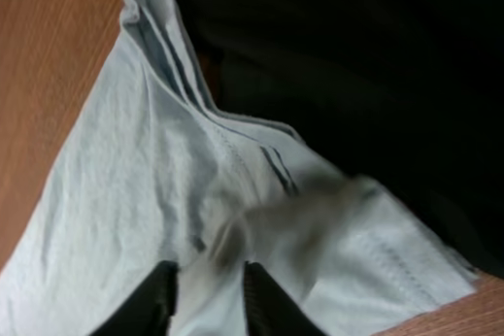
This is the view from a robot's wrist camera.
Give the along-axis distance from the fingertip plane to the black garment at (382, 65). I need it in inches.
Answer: 2.2 inches
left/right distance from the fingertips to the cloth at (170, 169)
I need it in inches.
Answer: 1.0 inches left
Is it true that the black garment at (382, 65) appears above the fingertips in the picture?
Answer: Yes
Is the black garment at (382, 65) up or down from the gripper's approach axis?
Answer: Up
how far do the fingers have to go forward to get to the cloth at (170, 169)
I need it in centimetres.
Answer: 10.1 centimetres
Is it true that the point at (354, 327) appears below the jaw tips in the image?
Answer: Yes
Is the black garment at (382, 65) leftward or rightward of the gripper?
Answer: Right
